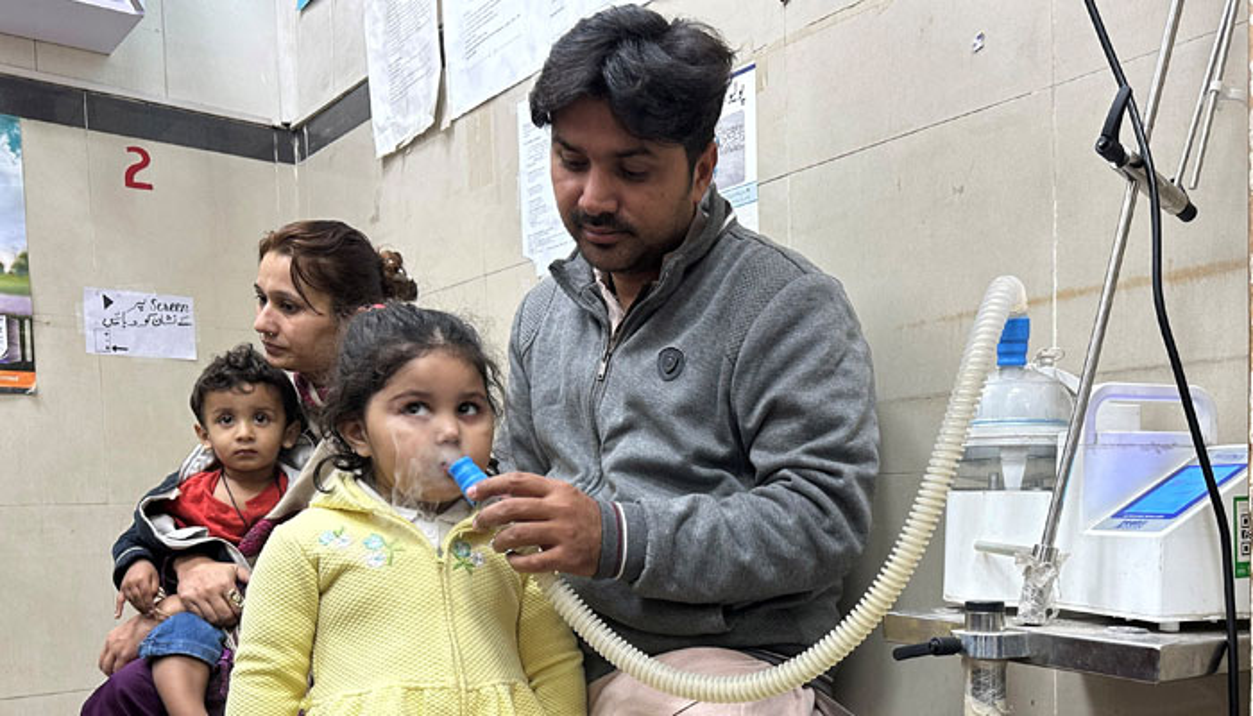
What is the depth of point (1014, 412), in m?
1.155
